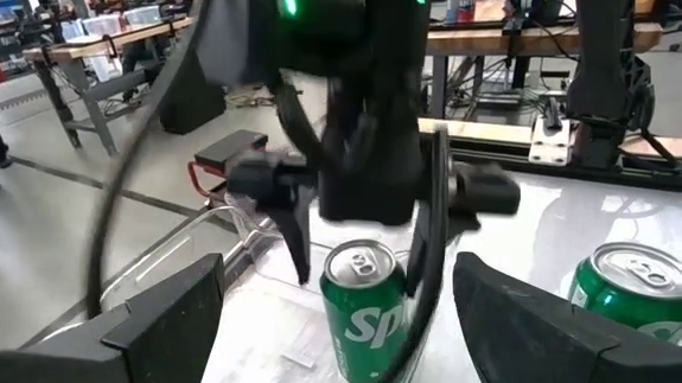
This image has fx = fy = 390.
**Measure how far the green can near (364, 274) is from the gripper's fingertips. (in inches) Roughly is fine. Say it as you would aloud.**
seven inches

